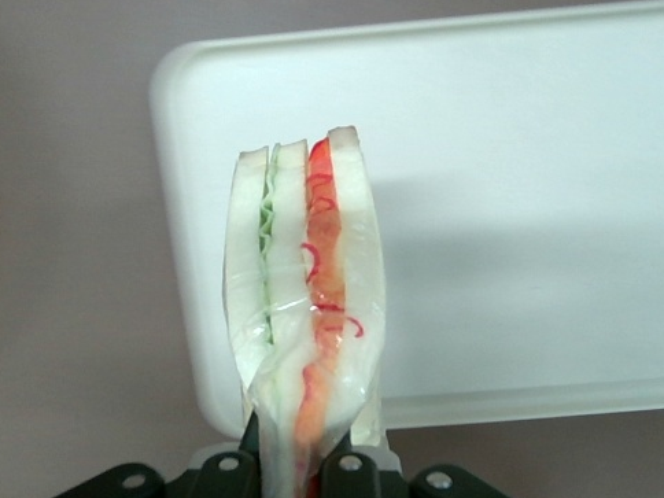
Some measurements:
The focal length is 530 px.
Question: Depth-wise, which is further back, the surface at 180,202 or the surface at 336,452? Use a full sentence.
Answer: Comparing the surface at 336,452 and the surface at 180,202, the more distant object is the surface at 180,202.

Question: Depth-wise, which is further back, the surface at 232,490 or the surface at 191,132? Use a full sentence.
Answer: Comparing the surface at 191,132 and the surface at 232,490, the more distant object is the surface at 191,132.

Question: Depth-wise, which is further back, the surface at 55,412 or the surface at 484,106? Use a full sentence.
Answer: Comparing the surface at 484,106 and the surface at 55,412, the more distant object is the surface at 55,412.

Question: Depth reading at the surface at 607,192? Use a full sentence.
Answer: The camera sees the surface at 607,192 at a depth of 340 millimetres.

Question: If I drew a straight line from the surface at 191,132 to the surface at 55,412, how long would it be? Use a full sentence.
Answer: In the real scene, the surface at 191,132 and the surface at 55,412 are separated by 230 millimetres, point to point.

